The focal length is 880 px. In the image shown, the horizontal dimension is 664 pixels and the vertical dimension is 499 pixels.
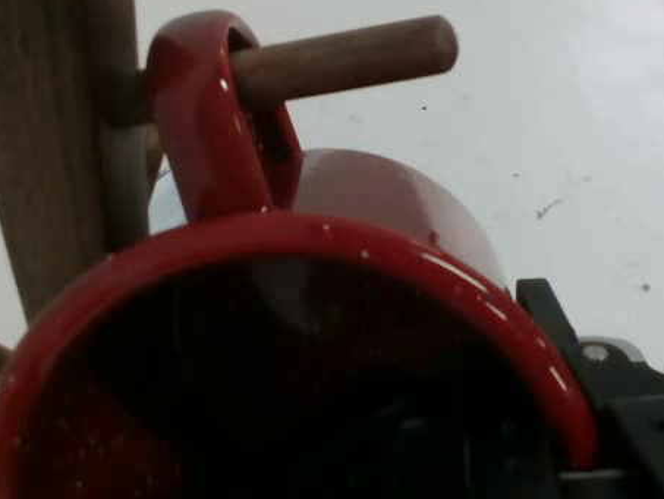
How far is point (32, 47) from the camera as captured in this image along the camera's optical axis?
0.458ft

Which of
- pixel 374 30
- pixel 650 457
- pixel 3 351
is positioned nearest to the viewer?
pixel 650 457

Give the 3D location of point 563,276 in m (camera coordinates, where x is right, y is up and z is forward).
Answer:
(0.128, -0.015, 0.484)

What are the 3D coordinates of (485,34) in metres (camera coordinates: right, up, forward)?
(0.103, 0.144, 0.588)

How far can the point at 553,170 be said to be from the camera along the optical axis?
528 millimetres

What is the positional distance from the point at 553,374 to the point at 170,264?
5.7 centimetres

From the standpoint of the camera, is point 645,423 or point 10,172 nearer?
point 645,423

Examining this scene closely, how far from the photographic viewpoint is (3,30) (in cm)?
13.8

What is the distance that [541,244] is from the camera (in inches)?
19.50

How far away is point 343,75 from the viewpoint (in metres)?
0.141

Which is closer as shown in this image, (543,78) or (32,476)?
(32,476)

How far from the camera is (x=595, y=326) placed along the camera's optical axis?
0.469 meters

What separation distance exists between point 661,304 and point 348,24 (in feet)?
0.855

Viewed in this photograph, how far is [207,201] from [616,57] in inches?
20.21

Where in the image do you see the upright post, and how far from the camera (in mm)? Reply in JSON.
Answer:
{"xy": [25, 82], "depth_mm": 146}

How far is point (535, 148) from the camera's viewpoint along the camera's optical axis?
0.536 metres

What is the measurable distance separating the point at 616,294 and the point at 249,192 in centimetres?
38.0

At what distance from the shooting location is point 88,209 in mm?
169
